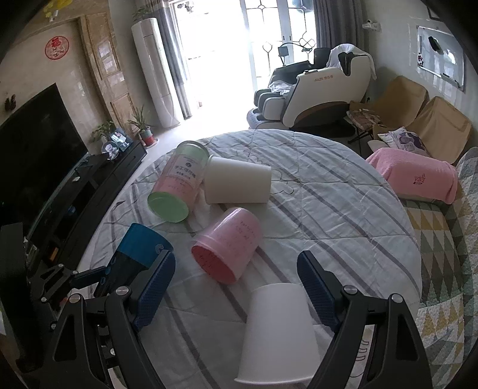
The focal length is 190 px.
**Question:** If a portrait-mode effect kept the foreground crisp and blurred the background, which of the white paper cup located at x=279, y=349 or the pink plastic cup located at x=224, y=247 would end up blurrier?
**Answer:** The pink plastic cup.

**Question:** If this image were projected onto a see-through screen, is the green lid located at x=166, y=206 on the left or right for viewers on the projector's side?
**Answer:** Left.

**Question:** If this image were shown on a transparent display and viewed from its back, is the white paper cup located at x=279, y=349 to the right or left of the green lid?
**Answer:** Left.

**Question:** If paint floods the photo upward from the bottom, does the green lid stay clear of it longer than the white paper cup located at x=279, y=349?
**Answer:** Yes.

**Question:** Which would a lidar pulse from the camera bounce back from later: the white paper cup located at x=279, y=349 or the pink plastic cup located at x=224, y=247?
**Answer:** The pink plastic cup.

